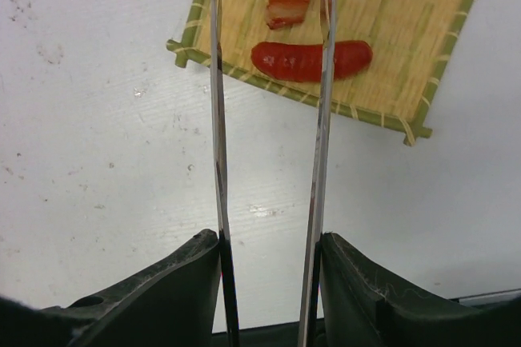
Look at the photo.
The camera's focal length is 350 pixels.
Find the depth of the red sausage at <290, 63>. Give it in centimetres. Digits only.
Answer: 26.9
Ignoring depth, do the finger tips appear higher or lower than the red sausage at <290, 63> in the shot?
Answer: lower
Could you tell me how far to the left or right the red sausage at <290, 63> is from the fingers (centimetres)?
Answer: right 1.6
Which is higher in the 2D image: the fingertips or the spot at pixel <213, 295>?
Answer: the fingertips
